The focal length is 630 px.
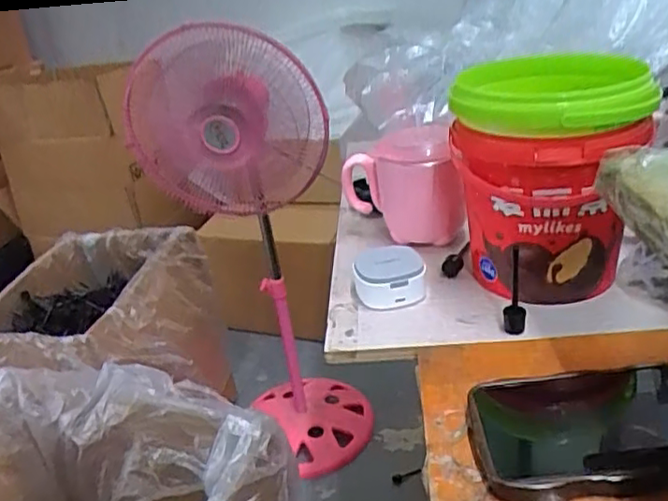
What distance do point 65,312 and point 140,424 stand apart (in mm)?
592

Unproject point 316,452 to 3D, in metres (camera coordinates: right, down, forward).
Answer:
(-0.036, 0.422, 1.313)

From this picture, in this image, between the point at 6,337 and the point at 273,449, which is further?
the point at 6,337

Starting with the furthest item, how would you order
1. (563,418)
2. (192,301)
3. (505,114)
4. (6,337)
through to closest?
(192,301), (6,337), (563,418), (505,114)

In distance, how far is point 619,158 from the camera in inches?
12.73

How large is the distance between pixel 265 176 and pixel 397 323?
67.7 centimetres

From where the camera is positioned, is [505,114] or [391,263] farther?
[391,263]

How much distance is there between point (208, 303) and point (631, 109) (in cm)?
110.8

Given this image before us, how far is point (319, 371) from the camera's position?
1.678 metres

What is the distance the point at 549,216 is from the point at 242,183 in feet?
2.456

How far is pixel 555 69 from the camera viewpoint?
1.556 feet

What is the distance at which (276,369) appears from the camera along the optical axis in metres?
1.603

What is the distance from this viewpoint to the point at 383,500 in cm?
120.4

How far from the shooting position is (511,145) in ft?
1.335

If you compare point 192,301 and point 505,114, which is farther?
point 192,301

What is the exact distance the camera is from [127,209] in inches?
67.39

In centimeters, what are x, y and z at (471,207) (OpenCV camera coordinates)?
(10.0, -3.2, 45.6)

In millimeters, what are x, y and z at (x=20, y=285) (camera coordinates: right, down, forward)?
(-644, 72, 1292)

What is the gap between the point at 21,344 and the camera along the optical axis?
1.025 meters

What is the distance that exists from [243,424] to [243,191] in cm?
47.7

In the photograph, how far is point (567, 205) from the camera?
0.413 meters

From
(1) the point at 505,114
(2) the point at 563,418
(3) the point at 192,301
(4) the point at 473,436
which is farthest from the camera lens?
(3) the point at 192,301

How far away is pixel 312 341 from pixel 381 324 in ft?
3.908
